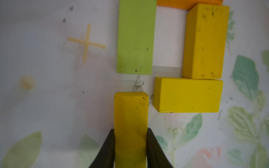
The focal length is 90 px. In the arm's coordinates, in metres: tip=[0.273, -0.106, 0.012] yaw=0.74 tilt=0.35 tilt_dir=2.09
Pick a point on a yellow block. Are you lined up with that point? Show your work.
Yellow block: pixel (131, 116)
Going straight down, the gripper lands at: (131, 134)
Gap right in the picture ≈ -0.001 m
Gap up in the picture ≈ 0.025 m
Picture right, in the arm's axes = (cos(yaw), sin(yaw)) = (cos(0.74), sin(0.74)) = (0.738, 0.674)
Picture up, in the arm's axes = (-sin(yaw), cos(yaw)) = (-0.674, 0.738)
Move = gap right × picture right + gap up × picture up = -0.001 × (0.738, 0.674) + 0.025 × (-0.674, 0.738) = (-0.018, 0.018) m
Goal = tip + move = (0.273, -0.106) + (-0.018, 0.018) = (0.255, -0.088) m
Length of the move = √((-0.018)² + 0.018²) = 0.025 m
Lined up (within 0.02 m)? 0.025 ≥ 0.02, so no
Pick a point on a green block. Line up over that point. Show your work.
Green block: pixel (135, 36)
Going straight down, the gripper lands at: (131, 134)
Gap right in the picture ≈ 0.004 m
Gap up in the picture ≈ 0.086 m
Picture right, in the arm's axes = (cos(yaw), sin(yaw)) = (cos(0.74), sin(0.74)) = (0.738, 0.674)
Picture up, in the arm's axes = (-sin(yaw), cos(yaw)) = (-0.674, 0.738)
Move = gap right × picture right + gap up × picture up = 0.004 × (0.738, 0.674) + 0.086 × (-0.674, 0.738) = (-0.055, 0.066) m
Goal = tip + move = (0.273, -0.106) + (-0.055, 0.066) = (0.218, -0.040) m
Length of the move = √((-0.055)² + 0.066²) = 0.086 m
Lined up already (within 0.02 m)? 0.086 ≥ 0.02, so no
